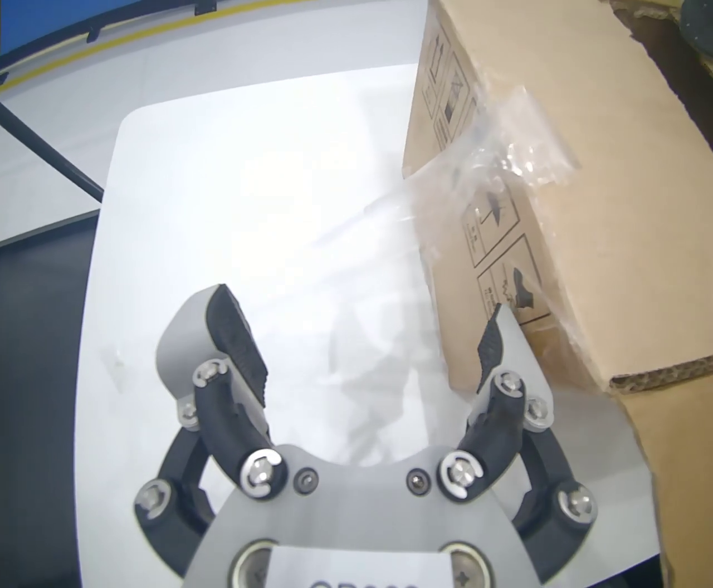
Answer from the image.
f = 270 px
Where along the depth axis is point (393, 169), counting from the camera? 30.0 cm
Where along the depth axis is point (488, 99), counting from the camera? 11.3 cm
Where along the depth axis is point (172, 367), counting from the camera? 7.6 cm
